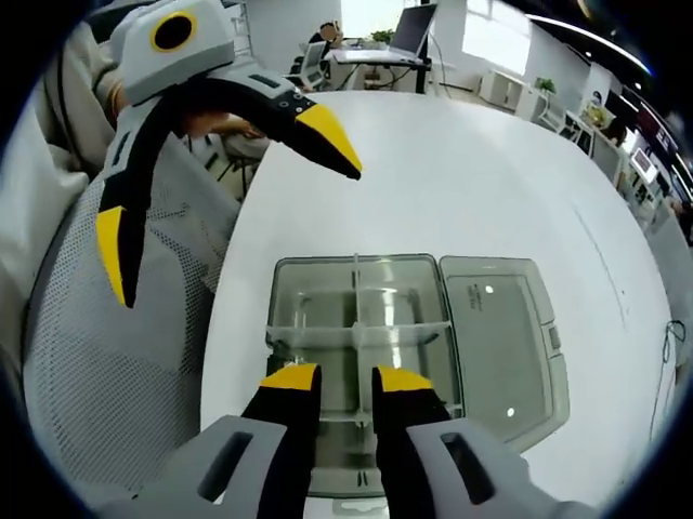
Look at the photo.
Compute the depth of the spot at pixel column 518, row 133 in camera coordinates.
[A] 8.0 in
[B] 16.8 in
B
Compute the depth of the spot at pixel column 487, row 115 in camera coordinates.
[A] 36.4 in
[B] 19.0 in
B
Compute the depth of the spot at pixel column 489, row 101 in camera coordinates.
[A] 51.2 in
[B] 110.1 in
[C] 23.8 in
B
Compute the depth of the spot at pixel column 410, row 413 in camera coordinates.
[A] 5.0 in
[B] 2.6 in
B
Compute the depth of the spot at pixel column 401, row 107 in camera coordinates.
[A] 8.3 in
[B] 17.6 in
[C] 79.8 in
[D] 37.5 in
B
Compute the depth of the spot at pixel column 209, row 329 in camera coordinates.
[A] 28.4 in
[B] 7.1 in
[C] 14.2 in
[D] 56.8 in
B
